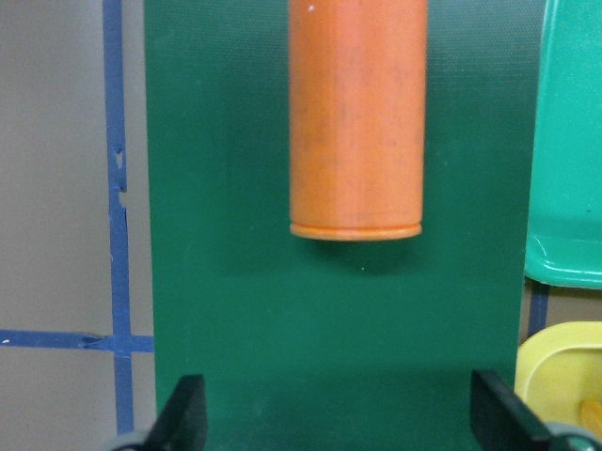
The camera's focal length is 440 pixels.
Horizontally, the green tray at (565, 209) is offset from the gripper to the right.
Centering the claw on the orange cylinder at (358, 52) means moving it 0.005 m to the right and 0.114 m up.
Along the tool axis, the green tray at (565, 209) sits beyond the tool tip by 0.083 m.
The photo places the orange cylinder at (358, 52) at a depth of 0.132 m.
